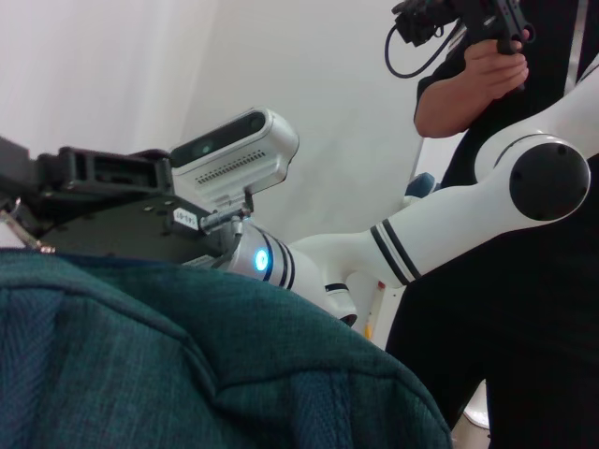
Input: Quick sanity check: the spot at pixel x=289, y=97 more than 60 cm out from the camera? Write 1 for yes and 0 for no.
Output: 1
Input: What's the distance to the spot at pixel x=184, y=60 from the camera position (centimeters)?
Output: 128.3 cm
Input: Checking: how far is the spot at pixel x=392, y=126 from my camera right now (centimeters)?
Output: 145.6 cm
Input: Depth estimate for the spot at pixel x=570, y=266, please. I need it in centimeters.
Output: 84.1 cm
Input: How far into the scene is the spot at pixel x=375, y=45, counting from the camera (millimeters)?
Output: 1421 mm
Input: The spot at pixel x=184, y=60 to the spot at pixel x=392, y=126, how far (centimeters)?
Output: 53.8 cm
